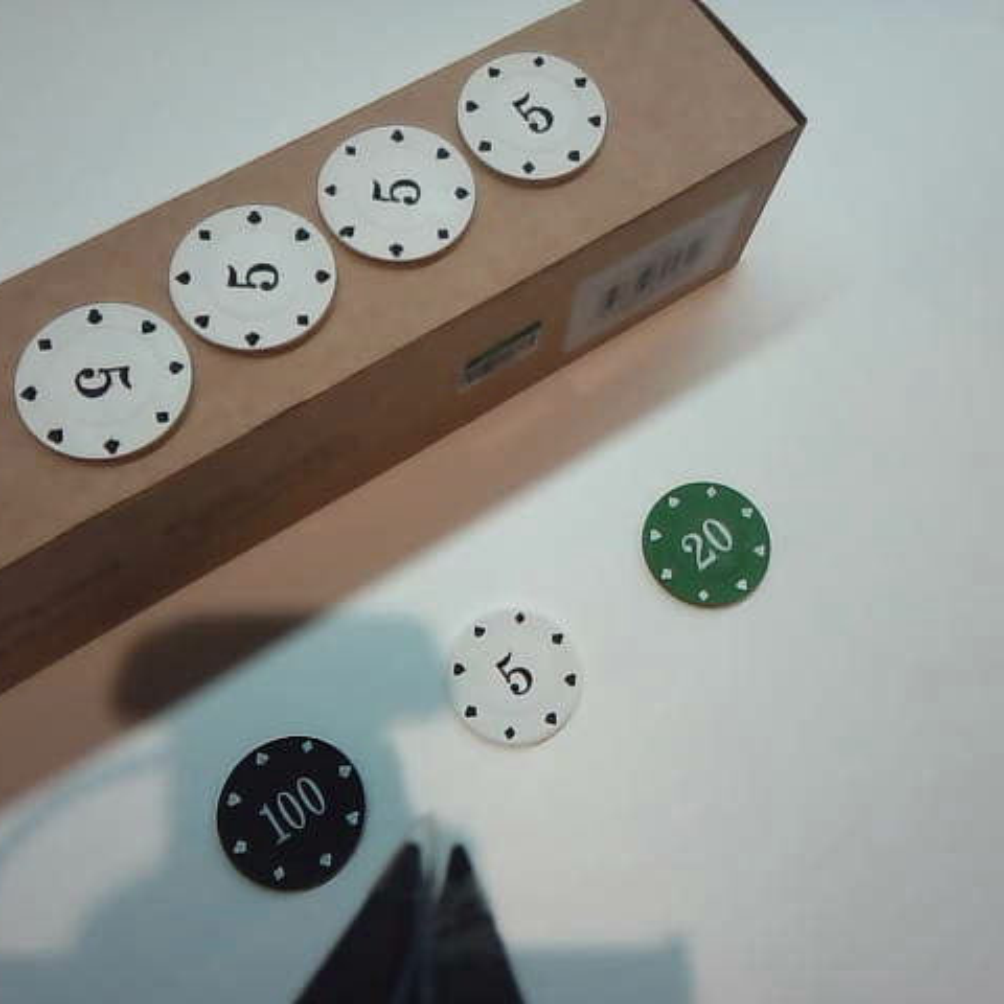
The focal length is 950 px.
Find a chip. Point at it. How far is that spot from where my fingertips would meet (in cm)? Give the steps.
Where the fingertips would meet: pixel (428, 885), depth ~ 9.5 cm
Chip: pixel (708, 544), depth ~ 28.7 cm
Forward = object depth - fingertip depth = 28.7 - 9.5 = 19.2 cm
Right of the fingertips ~ 6.6 cm
Down from the fingertips ~ -2.6 cm
Distance = sqrt(forward**2 + right**2 + down**2) = sqrt(19.2**2 + 6.6**2 + (-2.6)**2) = 20.5 cm
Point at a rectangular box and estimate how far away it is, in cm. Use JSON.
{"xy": [256, 356], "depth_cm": 22.3}
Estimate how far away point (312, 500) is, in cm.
27.3
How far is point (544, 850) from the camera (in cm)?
25.9
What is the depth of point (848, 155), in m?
0.331
